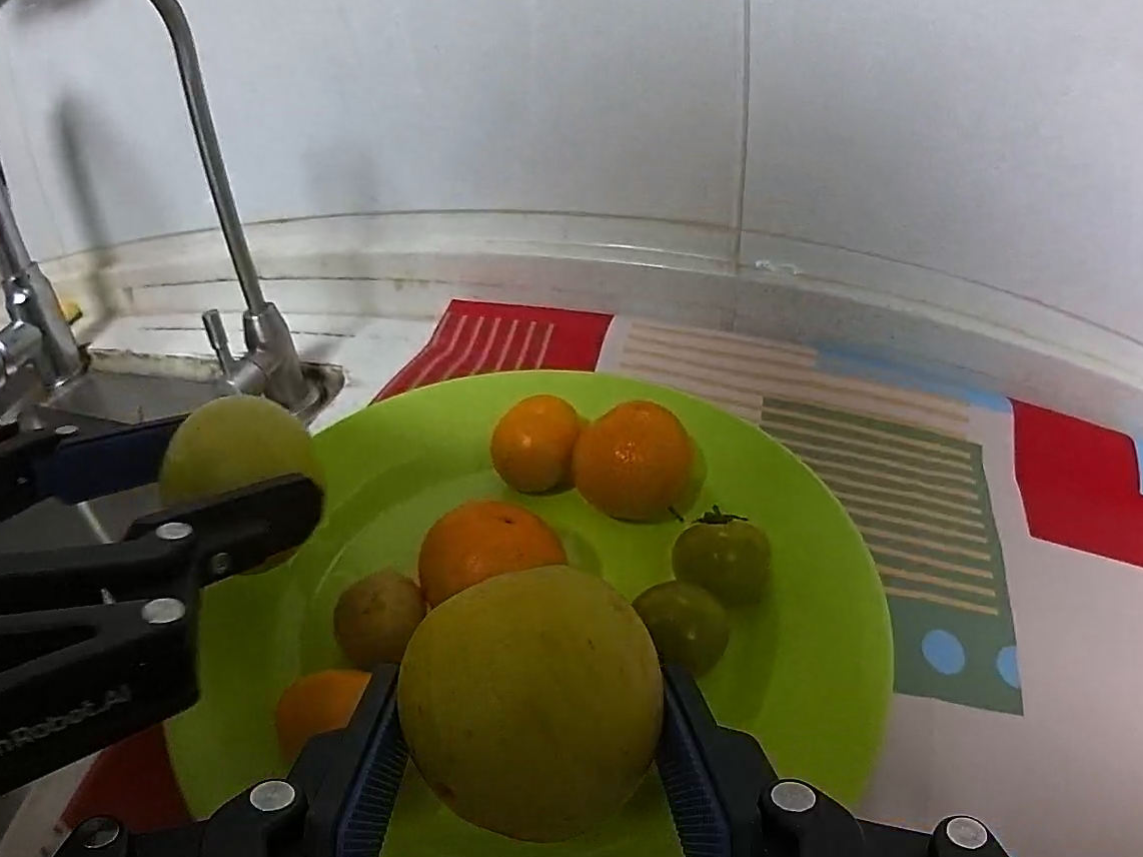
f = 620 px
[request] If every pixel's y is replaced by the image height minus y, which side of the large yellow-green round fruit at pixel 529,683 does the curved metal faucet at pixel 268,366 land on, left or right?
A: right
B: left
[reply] B
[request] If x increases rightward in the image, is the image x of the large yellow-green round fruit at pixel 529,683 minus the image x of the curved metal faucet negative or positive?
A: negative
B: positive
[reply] B
